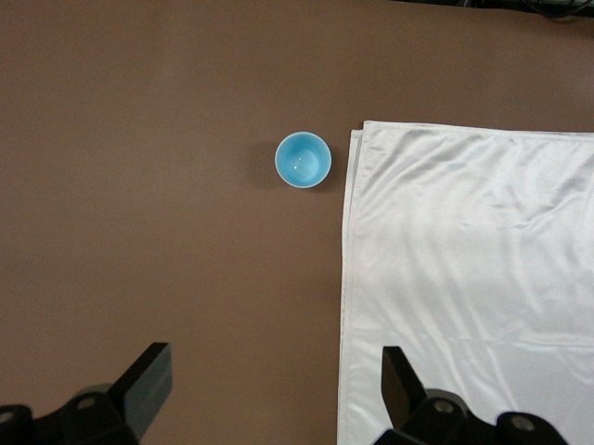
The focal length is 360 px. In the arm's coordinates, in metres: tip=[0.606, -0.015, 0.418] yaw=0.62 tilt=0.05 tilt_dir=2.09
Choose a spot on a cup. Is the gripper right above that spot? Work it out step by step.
Cup: pixel (303, 159)
Where the gripper would land: (292, 254)
Offset right in the picture ~ 0.020 m
Offset up in the picture ~ 0.153 m
Picture right, in the arm's axes = (cos(yaw), sin(yaw)) = (cos(0.62), sin(0.62)) = (0.814, 0.581)
Picture up, in the arm's axes = (-sin(yaw), cos(yaw)) = (-0.581, 0.814)
Move = offset right * picture right + offset up * picture up = 0.020 * (0.814, 0.581) + 0.153 * (-0.581, 0.814) = (-0.073, 0.136) m
Goal = tip + move = (0.606, -0.015) + (-0.073, 0.136) = (0.533, 0.121) m
Length of the move = sqrt((-0.073)**2 + 0.136**2) = 0.154 m
Lined up (within 0.02 m)? 0.154 >= 0.02, so no
